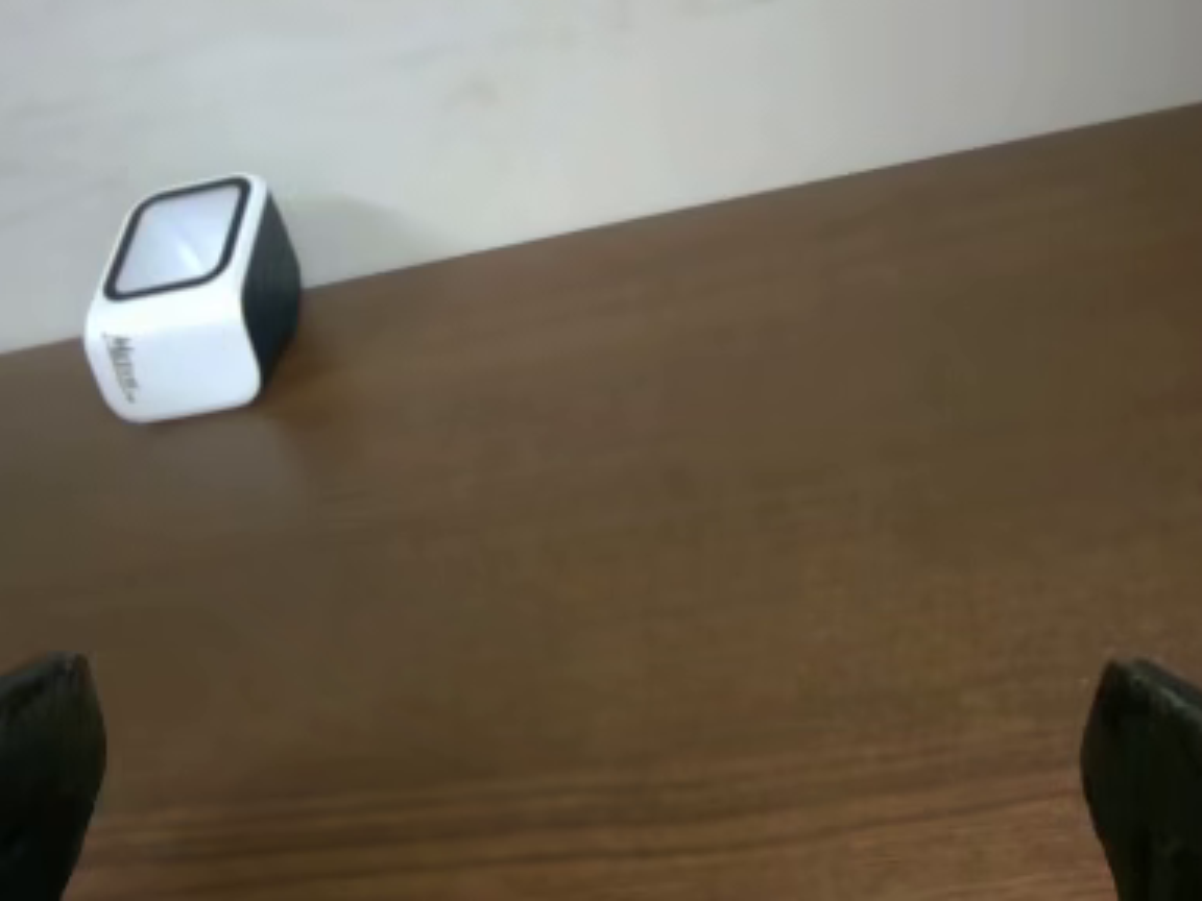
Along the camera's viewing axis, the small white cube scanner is 51.1 cm out.
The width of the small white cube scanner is 11.5 cm.
